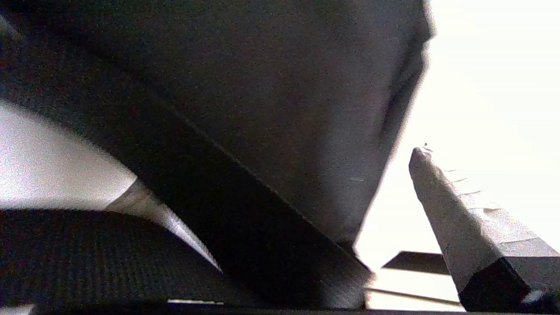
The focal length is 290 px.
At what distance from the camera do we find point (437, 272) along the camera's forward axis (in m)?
0.444

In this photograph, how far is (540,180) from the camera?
1.272 ft

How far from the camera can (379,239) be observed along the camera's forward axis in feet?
1.324

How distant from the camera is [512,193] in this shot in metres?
0.404

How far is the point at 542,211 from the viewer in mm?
392

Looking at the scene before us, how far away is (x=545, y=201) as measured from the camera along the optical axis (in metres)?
0.389
